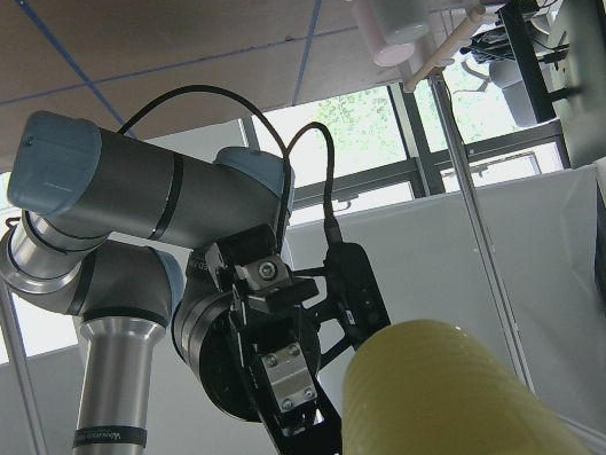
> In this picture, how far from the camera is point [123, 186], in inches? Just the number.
15.5
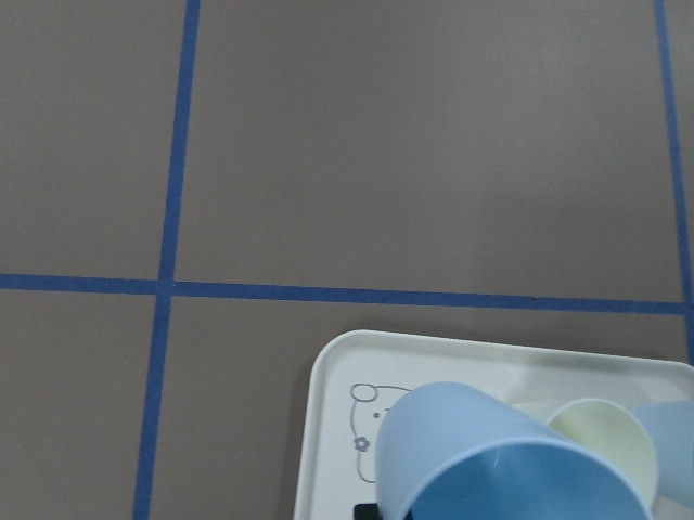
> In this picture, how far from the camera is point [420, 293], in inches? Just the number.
15.3
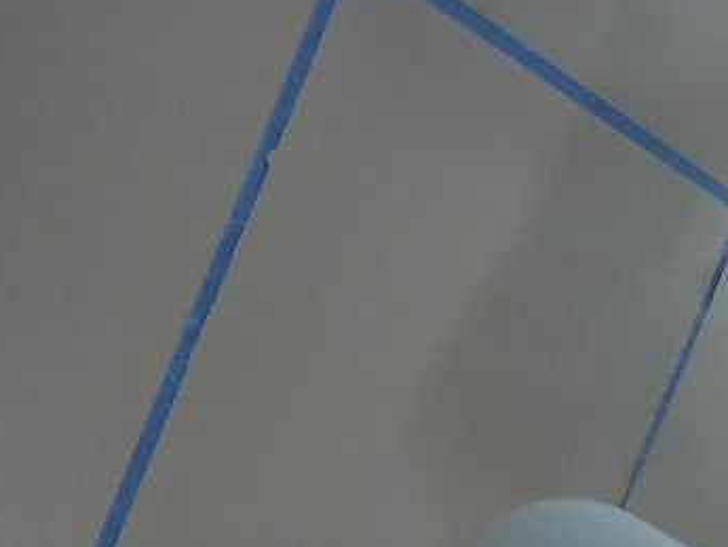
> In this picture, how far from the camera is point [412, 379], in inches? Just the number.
20.9
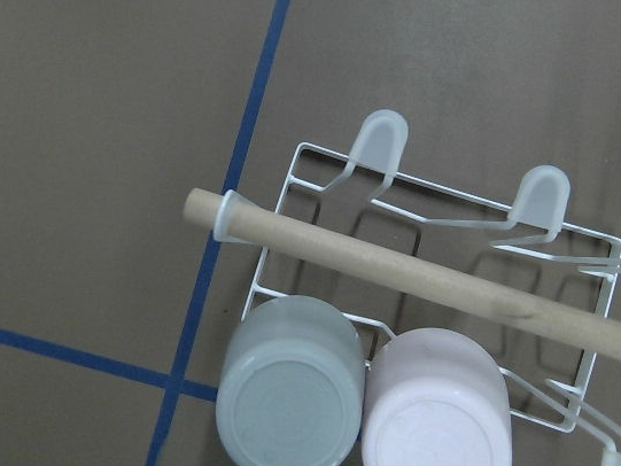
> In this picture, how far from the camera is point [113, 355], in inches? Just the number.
14.6
